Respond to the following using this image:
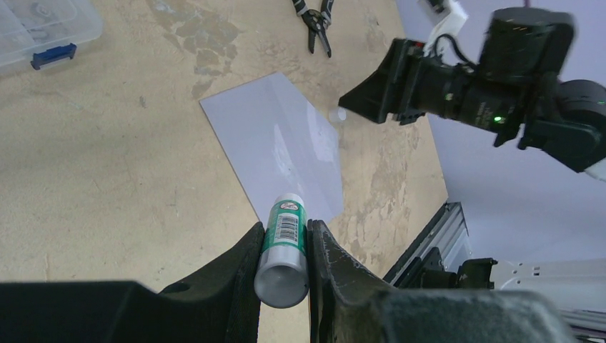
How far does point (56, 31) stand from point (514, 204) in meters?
0.864

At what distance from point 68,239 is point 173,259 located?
0.086 metres

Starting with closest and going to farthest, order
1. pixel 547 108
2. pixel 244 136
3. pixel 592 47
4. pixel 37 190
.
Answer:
1. pixel 37 190
2. pixel 547 108
3. pixel 244 136
4. pixel 592 47

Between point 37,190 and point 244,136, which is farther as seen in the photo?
point 244,136

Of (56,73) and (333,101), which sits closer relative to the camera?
(56,73)

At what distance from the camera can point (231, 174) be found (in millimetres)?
350

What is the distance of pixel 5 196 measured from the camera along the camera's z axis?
0.219 metres

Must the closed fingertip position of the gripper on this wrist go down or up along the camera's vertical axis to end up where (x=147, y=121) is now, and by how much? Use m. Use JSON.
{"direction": "up", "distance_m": 0.074}

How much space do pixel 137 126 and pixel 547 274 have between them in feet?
1.870

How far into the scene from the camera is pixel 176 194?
11.98 inches

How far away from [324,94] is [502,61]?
0.821 ft

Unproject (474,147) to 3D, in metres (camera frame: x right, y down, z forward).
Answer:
(0.404, -0.064, 0.737)

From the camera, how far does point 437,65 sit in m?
0.353

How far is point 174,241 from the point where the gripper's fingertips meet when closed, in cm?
19.7

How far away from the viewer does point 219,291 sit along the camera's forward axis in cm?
6.9

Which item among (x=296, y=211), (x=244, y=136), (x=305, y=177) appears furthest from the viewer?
(x=305, y=177)

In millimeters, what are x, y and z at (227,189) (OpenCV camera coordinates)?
(-90, 17, 344)

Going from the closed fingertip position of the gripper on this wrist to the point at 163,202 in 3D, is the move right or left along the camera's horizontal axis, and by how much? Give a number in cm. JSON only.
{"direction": "left", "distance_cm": 13.1}

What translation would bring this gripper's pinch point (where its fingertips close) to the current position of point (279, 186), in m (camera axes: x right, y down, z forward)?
(-0.029, -0.008, 0.245)

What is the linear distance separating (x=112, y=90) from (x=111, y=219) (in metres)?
0.116

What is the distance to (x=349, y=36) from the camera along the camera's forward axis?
551 mm

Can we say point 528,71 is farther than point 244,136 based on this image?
No

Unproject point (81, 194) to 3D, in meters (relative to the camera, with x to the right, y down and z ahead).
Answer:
(-0.186, 0.017, 0.250)

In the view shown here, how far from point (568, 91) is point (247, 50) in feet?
1.153

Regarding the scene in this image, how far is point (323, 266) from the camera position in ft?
0.307

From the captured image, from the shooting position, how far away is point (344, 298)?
0.197 ft

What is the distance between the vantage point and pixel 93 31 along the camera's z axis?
239 millimetres
